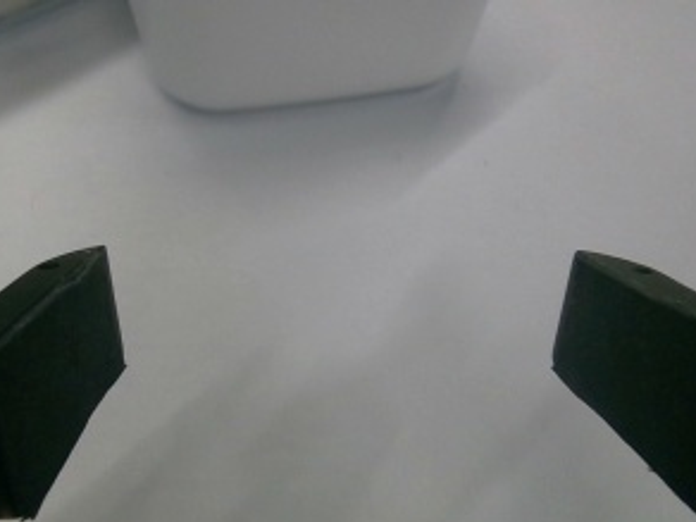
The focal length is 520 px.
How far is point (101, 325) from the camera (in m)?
0.09
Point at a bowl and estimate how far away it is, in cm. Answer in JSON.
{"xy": [306, 48], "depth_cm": 16.9}
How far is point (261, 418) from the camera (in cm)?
12.9
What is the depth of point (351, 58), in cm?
17.6
